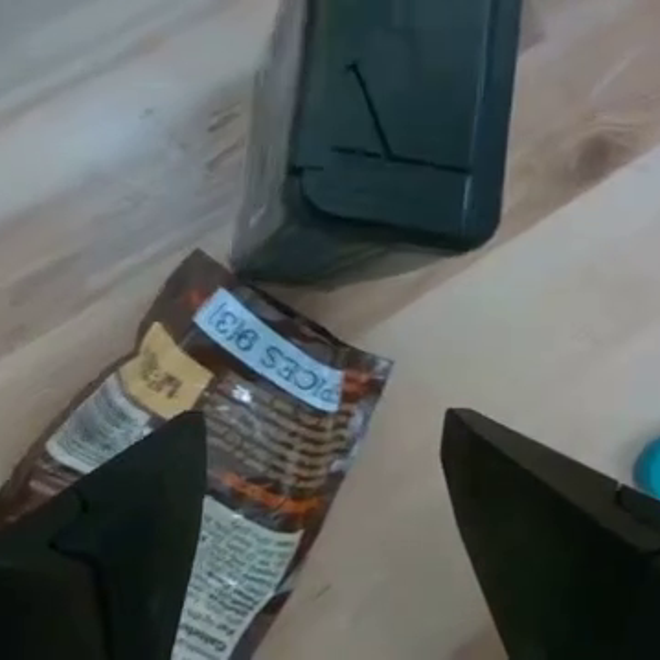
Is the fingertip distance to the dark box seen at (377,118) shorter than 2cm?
no

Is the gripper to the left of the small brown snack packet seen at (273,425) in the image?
no

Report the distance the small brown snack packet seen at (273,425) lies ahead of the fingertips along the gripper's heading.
About 1.7cm along the axis.

